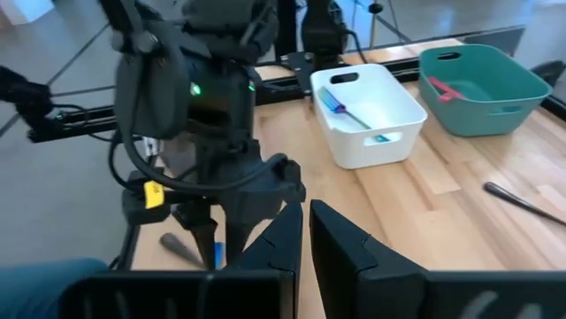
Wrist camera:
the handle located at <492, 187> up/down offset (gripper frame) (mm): down: 122
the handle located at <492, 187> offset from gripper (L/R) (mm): right: 292
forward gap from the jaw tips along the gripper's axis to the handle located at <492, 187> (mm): 273
